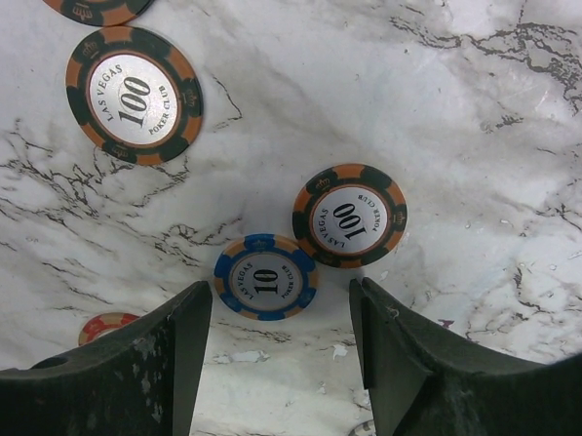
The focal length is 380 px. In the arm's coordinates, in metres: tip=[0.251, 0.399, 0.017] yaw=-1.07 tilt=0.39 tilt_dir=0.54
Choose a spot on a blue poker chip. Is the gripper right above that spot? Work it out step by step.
Blue poker chip: at (265, 277)
Going straight down, the gripper lands at: (282, 285)
Offset right in the image ≈ -0.006 m
Offset up in the image ≈ 0.004 m
Image right, in the arm's axes = (cos(yaw), sin(yaw)) = (cos(-1.07), sin(-1.07)) = (0.480, -0.877)
Image up, in the arm's axes = (-sin(yaw), cos(yaw)) = (0.877, 0.480)
Move = offset right × image right + offset up × image up = -0.006 × (0.480, -0.877) + 0.004 × (0.877, 0.480) = (0.001, 0.007) m
New position = tip + move = (0.251, 0.399) + (0.001, 0.007) = (0.252, 0.406) m
Length of the move = √(0.001² + 0.007²) = 0.007 m
Lined up (within 0.02 m)? 0.007 < 0.02, so yes
